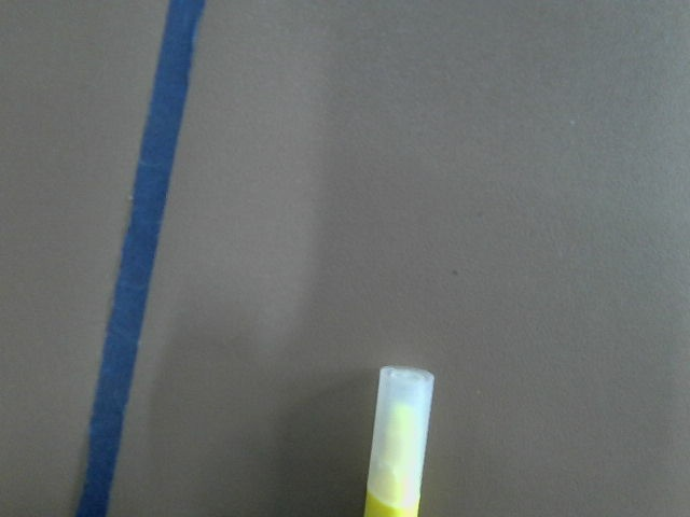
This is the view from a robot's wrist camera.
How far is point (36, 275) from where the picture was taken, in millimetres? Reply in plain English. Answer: Point (36, 275) has a depth from the camera of 148 millimetres.
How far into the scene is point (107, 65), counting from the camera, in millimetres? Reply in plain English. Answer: The camera sees point (107, 65) at a depth of 145 millimetres.
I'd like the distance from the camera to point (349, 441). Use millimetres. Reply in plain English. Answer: The distance between the lens and point (349, 441) is 152 millimetres.
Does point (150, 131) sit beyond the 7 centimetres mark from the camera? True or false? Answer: True
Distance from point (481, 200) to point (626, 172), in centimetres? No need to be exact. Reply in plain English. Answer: Point (626, 172) and point (481, 200) are 4 centimetres apart.
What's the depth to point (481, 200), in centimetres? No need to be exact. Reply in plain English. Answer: Looking through the camera, point (481, 200) is about 15 centimetres away.
